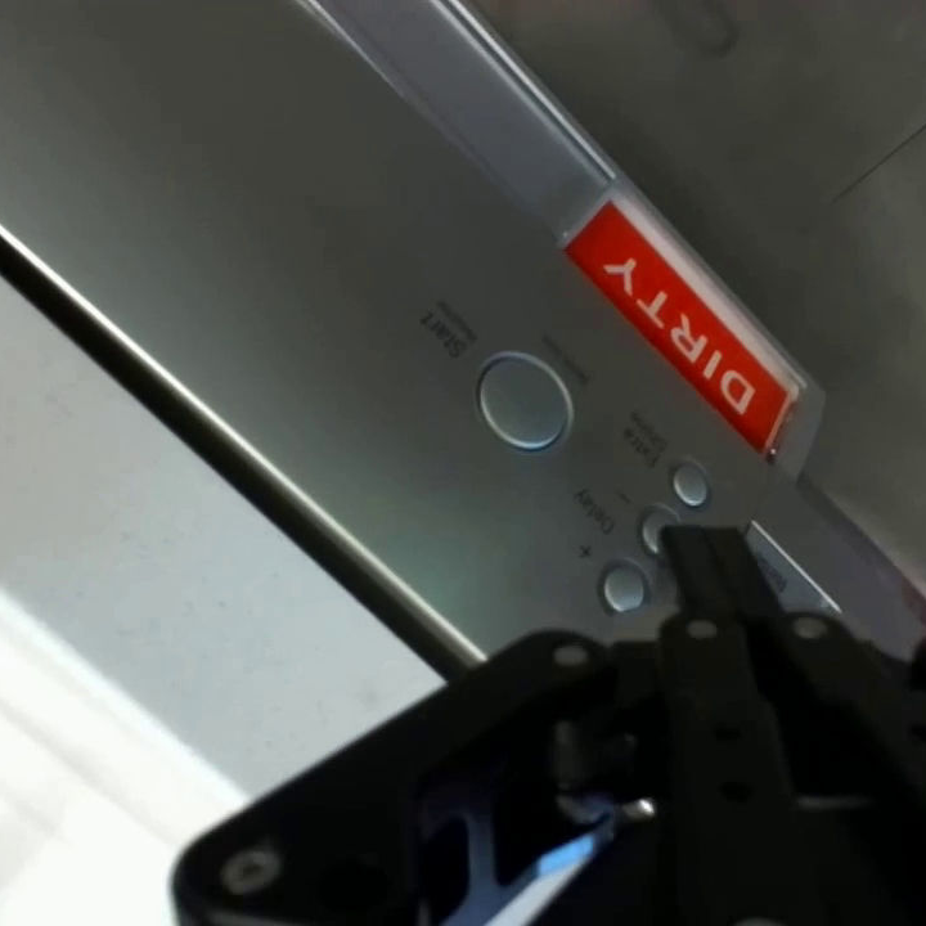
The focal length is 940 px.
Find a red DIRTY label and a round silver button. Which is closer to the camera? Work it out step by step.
Red DIRTY label: pixel (653, 297), depth ≈ 25.0 cm
Round silver button: pixel (688, 477), depth ≈ 21.5 cm
Compare the depths: 21.5 < 25.0
Closer to the camera: round silver button
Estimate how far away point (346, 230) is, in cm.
19.2
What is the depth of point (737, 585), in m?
0.143
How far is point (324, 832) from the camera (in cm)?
9.0
